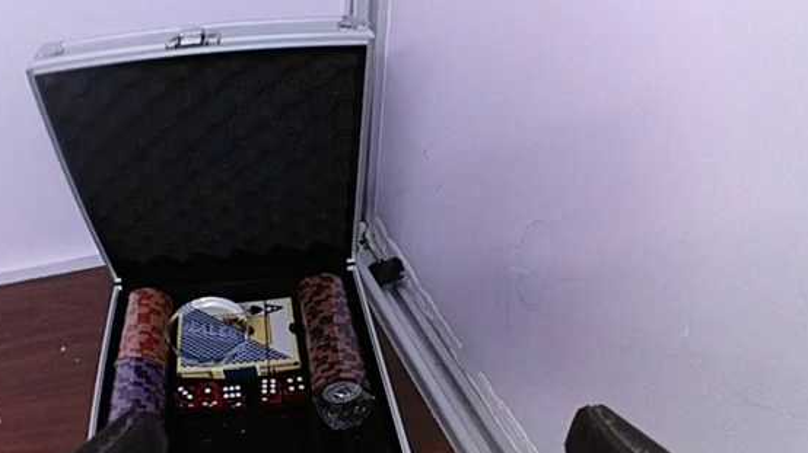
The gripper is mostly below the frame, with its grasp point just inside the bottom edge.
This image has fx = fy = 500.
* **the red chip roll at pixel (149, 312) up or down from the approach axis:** Down
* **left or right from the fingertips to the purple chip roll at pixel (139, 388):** Left
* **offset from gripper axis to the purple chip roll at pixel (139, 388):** Left by 14.6 cm and down by 15.1 cm
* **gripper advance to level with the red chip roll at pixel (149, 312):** 20.8 cm
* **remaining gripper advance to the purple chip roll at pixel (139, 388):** 14.3 cm
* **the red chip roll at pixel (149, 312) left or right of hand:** Left
